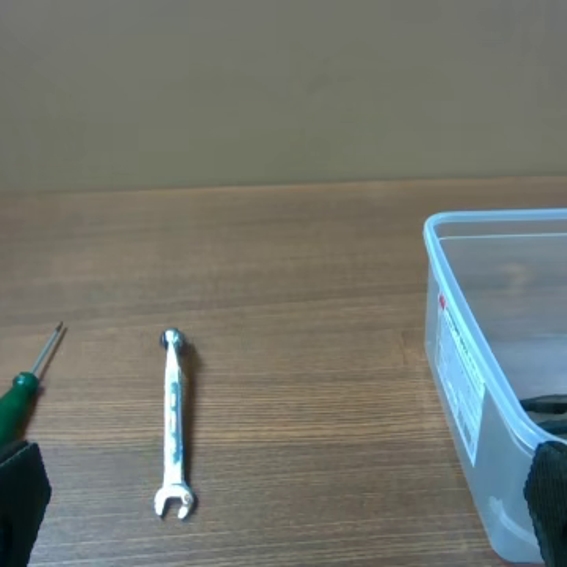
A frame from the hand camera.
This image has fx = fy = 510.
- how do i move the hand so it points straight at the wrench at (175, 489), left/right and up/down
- Left: 61 millimeters, down: 144 millimeters.
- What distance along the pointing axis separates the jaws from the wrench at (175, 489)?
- About 124 millimeters.
